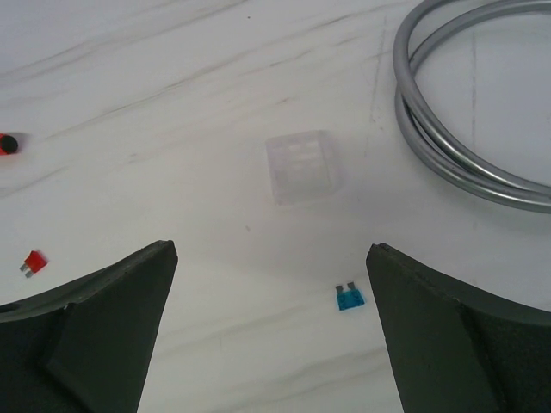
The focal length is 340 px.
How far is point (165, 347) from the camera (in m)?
0.256
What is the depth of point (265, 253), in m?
0.277
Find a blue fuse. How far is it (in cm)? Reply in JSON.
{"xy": [350, 298], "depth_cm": 25.4}
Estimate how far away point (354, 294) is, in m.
0.255
